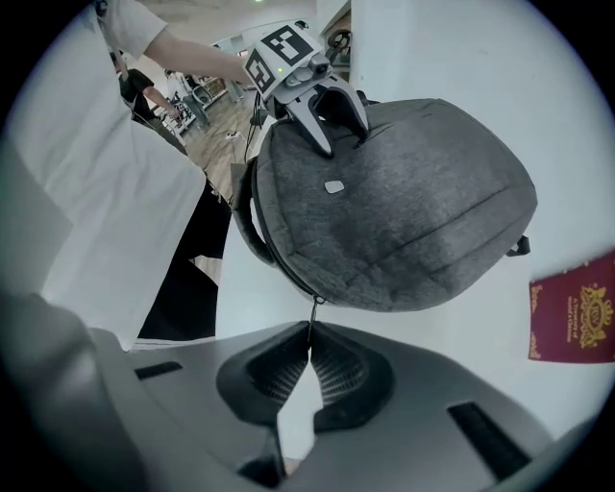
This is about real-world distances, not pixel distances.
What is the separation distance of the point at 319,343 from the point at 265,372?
4.4cm

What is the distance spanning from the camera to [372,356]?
5.3cm

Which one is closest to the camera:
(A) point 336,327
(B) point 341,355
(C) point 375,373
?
(C) point 375,373

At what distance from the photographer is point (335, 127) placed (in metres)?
0.20

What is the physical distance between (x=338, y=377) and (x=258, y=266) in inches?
5.90

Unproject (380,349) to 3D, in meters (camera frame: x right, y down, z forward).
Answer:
(0.034, 0.048, 0.057)

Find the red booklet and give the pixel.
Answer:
(574, 322)

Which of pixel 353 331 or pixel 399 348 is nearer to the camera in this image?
pixel 399 348

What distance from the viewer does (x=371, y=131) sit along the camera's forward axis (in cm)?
18.4

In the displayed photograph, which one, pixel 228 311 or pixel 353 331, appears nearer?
pixel 353 331

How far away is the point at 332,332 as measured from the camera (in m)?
0.08

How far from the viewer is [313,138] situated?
0.17 metres

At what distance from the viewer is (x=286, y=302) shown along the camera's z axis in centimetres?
16.3

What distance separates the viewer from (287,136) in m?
0.17

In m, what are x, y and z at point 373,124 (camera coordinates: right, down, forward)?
(0.106, -0.203, 0.183)

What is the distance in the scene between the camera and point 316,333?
0.09 m

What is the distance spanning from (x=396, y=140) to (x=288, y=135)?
15.2 centimetres
